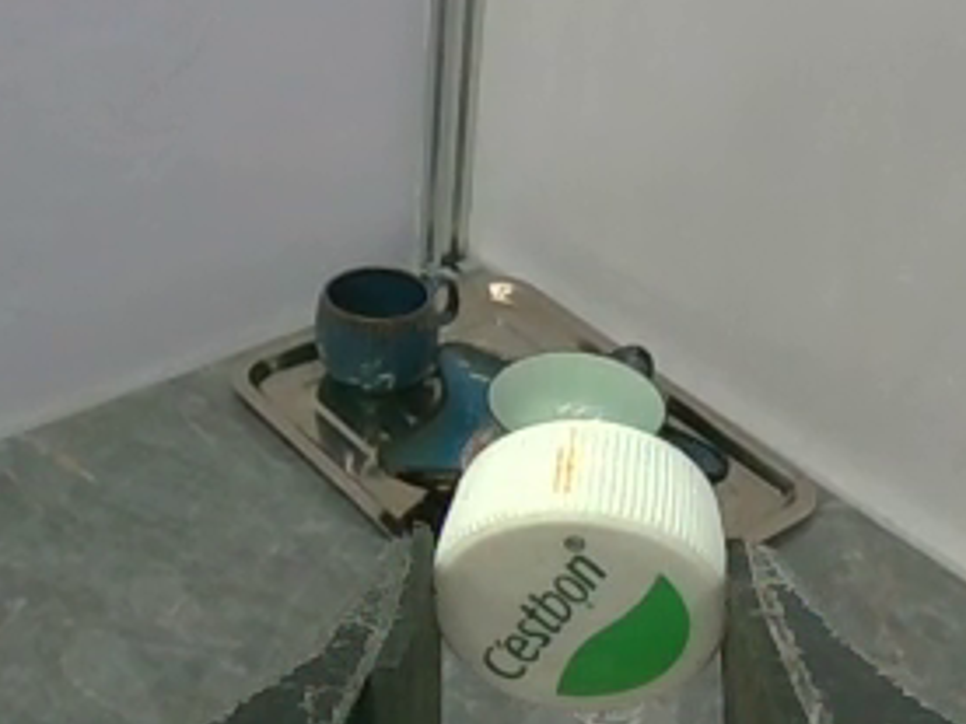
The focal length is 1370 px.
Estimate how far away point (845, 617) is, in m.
0.815
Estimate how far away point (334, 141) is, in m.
1.040
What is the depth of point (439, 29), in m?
1.048
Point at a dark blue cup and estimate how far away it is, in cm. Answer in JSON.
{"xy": [383, 313], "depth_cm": 96.2}
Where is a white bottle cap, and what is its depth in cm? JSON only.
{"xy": [579, 564], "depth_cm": 13.2}
